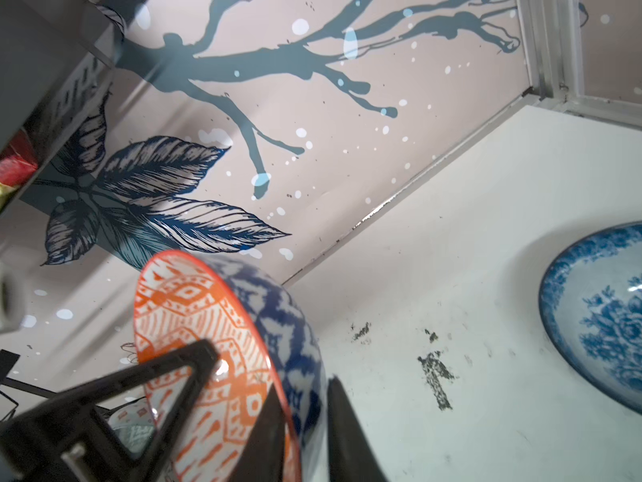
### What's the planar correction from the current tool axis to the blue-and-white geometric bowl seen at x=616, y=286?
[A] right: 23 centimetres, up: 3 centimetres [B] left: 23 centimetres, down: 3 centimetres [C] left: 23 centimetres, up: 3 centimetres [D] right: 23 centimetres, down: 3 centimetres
[D] right: 23 centimetres, down: 3 centimetres

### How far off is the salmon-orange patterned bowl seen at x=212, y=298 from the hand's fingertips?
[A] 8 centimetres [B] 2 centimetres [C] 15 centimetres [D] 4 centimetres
[A] 8 centimetres

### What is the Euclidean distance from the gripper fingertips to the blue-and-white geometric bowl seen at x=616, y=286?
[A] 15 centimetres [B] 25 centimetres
[B] 25 centimetres

